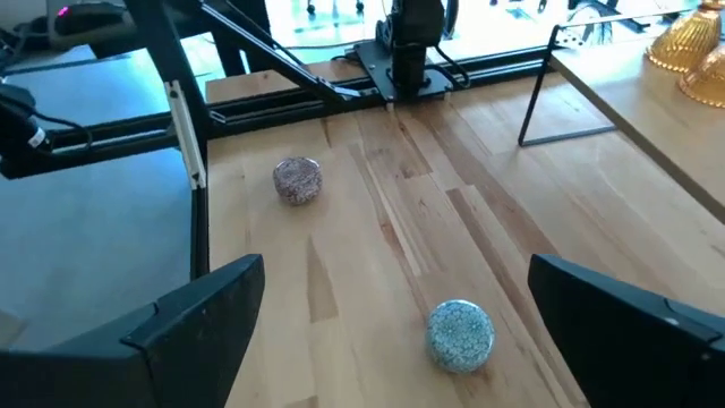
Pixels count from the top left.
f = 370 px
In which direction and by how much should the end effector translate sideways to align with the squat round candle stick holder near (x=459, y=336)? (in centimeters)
My estimate is 7.1 cm to the right.
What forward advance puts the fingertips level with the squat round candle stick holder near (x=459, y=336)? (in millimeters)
Estimated 177 mm.
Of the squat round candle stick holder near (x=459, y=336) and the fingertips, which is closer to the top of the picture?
The fingertips are nearer the top of the picture than the squat round candle stick holder near (x=459, y=336).
